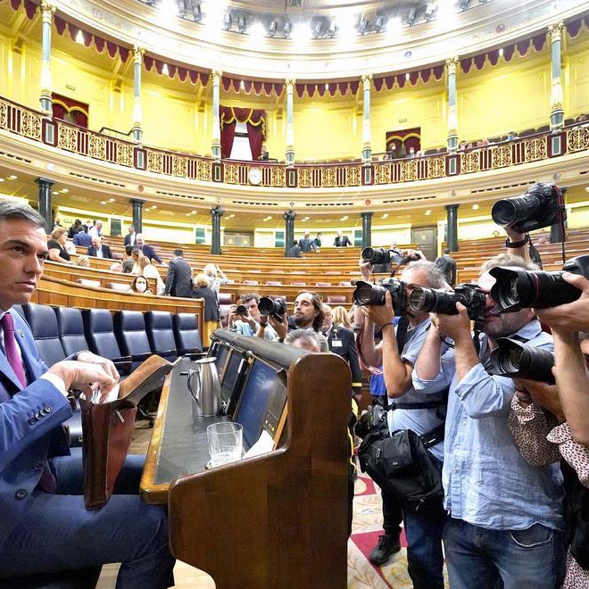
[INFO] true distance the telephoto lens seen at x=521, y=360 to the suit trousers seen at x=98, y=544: 3.5 ft
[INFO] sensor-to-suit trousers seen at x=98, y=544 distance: 4.2 ft
